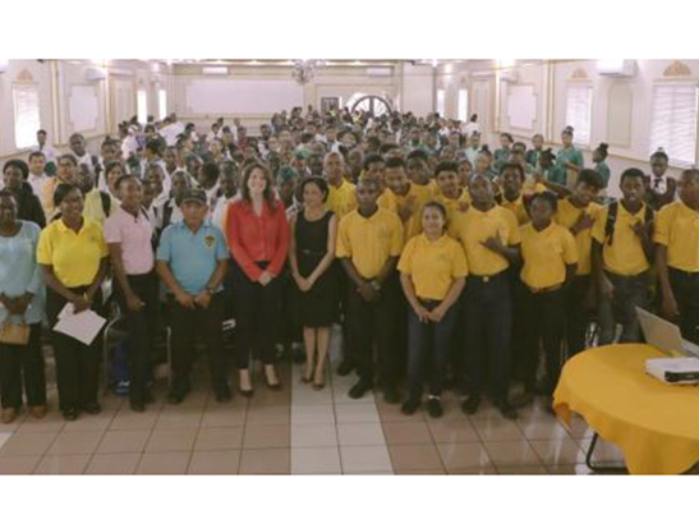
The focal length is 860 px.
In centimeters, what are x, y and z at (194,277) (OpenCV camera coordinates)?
(-109, 11, 604)

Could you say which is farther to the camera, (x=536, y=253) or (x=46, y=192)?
(x=46, y=192)

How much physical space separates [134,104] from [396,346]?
1772 cm

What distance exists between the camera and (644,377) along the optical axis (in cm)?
435

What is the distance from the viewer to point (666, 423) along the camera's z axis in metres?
3.85

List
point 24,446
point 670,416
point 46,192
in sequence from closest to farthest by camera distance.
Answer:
1. point 670,416
2. point 24,446
3. point 46,192

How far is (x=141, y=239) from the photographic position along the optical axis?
5961 millimetres

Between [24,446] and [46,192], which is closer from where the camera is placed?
[24,446]

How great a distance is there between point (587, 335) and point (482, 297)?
5.00 feet

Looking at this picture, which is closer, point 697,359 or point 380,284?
point 697,359

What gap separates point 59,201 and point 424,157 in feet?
9.58

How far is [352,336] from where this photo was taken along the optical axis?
21.6ft

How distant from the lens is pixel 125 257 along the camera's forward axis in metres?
5.94

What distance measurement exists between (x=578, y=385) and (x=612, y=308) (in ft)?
5.80

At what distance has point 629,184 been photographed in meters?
5.68

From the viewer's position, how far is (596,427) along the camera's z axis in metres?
4.10

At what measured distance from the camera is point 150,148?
401 inches

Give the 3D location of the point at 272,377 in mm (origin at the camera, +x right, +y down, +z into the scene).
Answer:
(-575, 869, 6441)

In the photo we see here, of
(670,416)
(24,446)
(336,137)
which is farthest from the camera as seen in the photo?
(336,137)

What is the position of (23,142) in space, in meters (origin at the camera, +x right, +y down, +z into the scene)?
(-5.09, -1.87, 13.54)

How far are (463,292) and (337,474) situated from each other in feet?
4.95

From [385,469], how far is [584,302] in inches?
76.0
